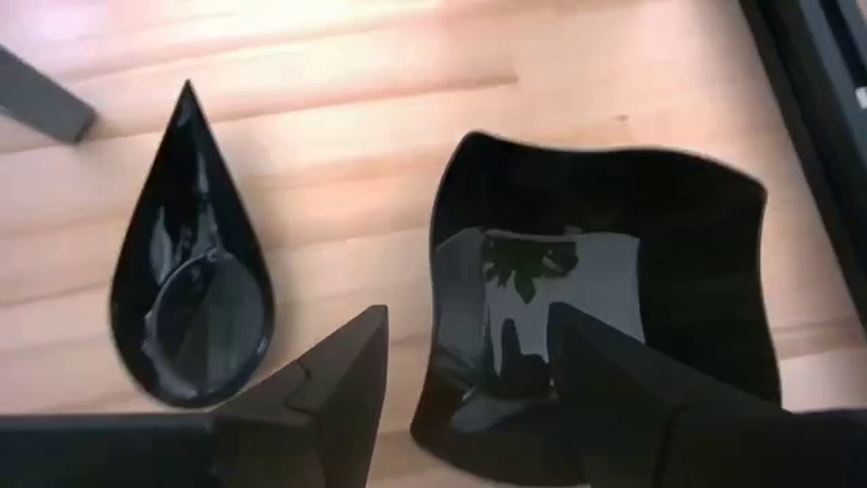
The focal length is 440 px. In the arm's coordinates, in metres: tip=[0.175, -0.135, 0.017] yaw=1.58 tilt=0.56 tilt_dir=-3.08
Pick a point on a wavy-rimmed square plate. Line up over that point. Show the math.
Wavy-rimmed square plate: pixel (606, 293)
Where the gripper would land: (466, 324)
Offset right in the image ≈ 0.044 m
Offset up in the image ≈ 0.010 m
Image right, in the arm's axes = (cos(yaw), sin(yaw)) = (cos(1.58), sin(1.58)) = (-0.009, 1.000)
Image up, in the arm's axes = (-sin(yaw), cos(yaw)) = (-1.000, -0.009)
Move = offset right * image right + offset up * image up = 0.044 * (-0.009, 1.000) + 0.010 * (-1.000, -0.009) = (-0.010, 0.044) m
Target = tip + move = (0.175, -0.135) + (-0.010, 0.044) = (0.165, -0.091) m
Length of the move = sqrt((-0.010)^2 + 0.044^2) = 0.045 m
Already lined up (within 0.02 m)? 0.045 >= 0.02, so no
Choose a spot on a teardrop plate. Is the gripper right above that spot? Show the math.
Teardrop plate: pixel (193, 258)
Where the gripper would land: (466, 324)
Offset right in the image ≈ -0.088 m
Offset up in the image ≈ 0.020 m
Image right, in the arm's axes = (cos(yaw), sin(yaw)) = (cos(1.58), sin(1.58)) = (-0.009, 1.000)
Image up, in the arm's axes = (-sin(yaw), cos(yaw)) = (-1.000, -0.009)
Move = offset right * image right + offset up * image up = -0.088 * (-0.009, 1.000) + 0.020 * (-1.000, -0.009) = (-0.019, -0.088) m
Target = tip + move = (0.175, -0.135) + (-0.019, -0.088) = (0.156, -0.223) m
Length of the move = sqrt((-0.019)^2 + (-0.088)^2) = 0.090 m
Lined up (within 0.02 m)? 0.090 >= 0.02, so no
